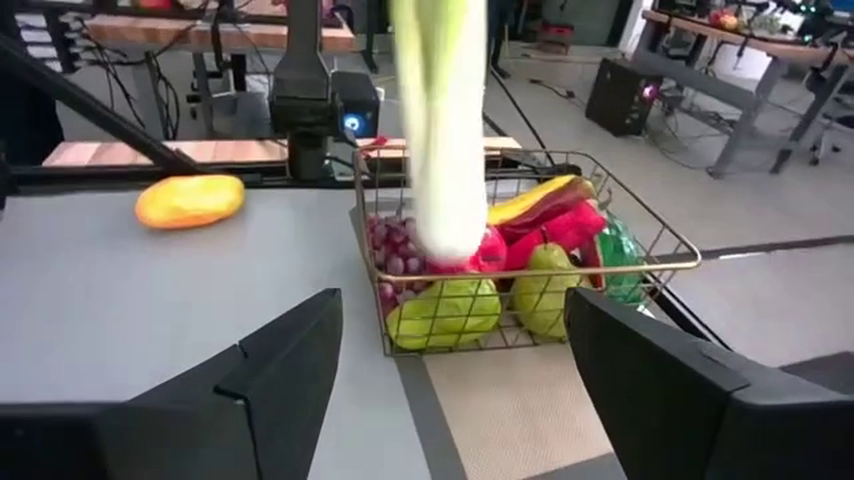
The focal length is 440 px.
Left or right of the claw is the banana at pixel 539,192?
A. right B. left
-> A
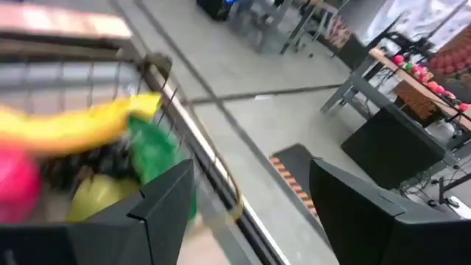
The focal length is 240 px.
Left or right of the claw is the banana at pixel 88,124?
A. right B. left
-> B
